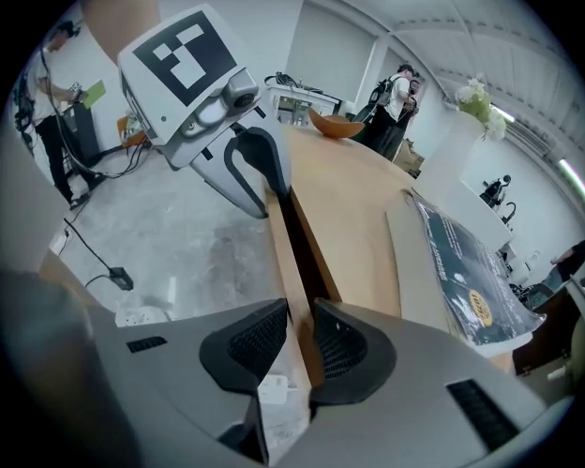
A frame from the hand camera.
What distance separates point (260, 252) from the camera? About 24.7 in
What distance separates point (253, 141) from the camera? About 5.5 in
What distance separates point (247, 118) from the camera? About 4.4 in
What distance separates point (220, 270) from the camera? About 21.2 in
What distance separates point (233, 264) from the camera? About 22.3 in
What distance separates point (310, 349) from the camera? About 3.8 in
